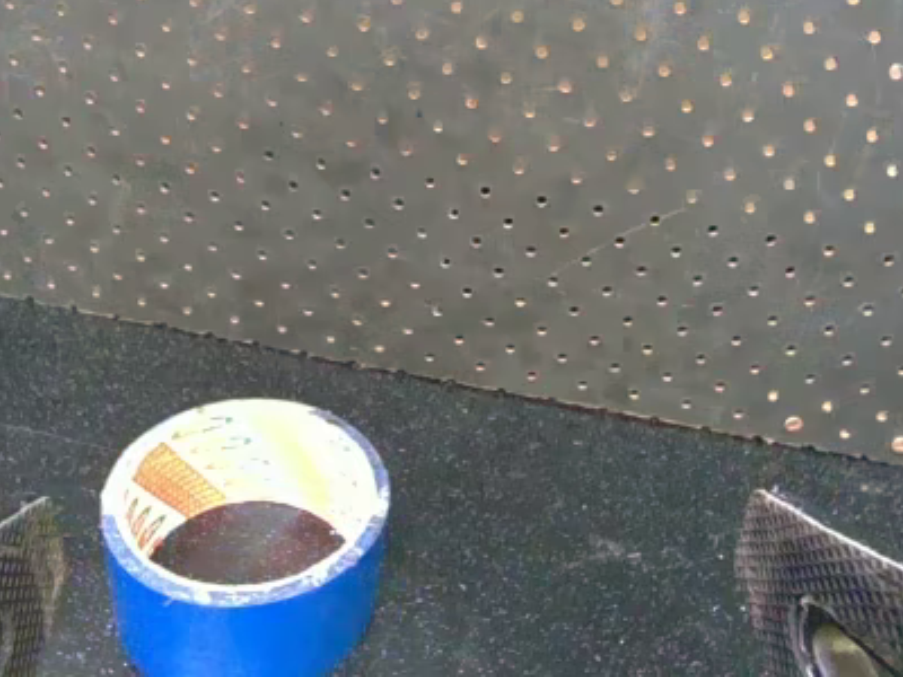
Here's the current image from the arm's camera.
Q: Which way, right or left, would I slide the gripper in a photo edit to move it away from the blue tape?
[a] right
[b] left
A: [a]
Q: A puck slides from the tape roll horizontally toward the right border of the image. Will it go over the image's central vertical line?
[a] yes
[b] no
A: [a]
